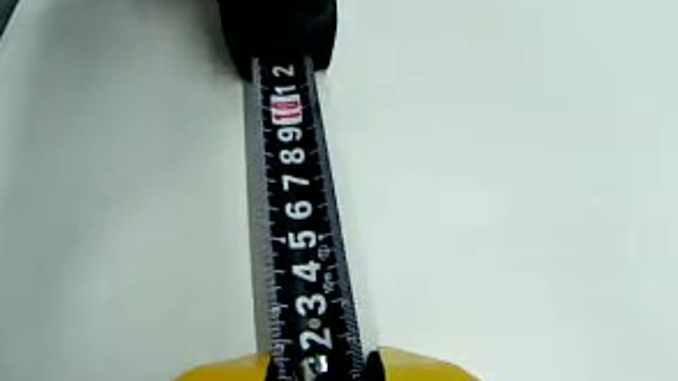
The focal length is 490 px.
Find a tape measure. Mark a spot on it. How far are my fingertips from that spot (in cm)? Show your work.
Where the fingertips would meet: pixel (324, 352), depth ≈ 12.5 cm
Tape measure: pixel (303, 257), depth ≈ 13.7 cm
Ahead = object depth − fingertip depth = 13.7 − 12.5 = 1.2 cm
Right of the fingertips ≈ -0.6 cm
Down from the fingertips ≈ -2.5 cm
Total distance = √(ahead² + right² + down²) = √(1.2² + (-0.6)² + (-2.5)²) = 2.8 cm
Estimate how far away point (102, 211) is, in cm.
15.8
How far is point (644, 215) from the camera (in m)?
0.147
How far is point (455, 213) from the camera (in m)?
0.153
